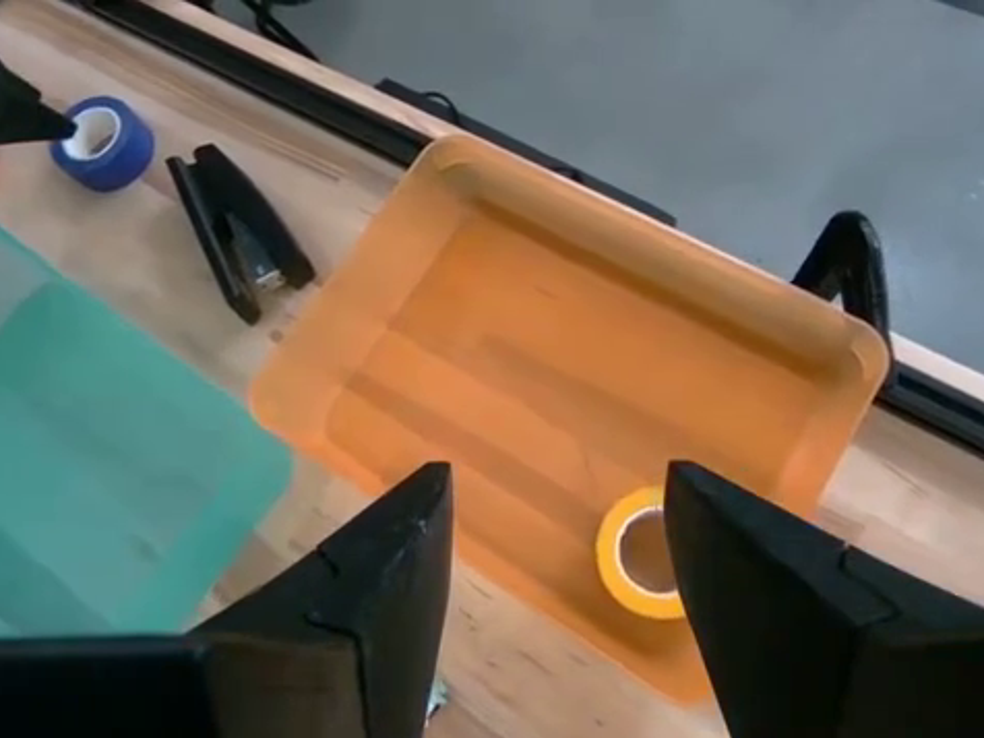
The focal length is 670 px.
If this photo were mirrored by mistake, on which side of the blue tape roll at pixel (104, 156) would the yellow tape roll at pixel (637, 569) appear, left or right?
Left

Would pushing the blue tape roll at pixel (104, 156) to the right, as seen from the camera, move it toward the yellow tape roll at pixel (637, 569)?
Yes

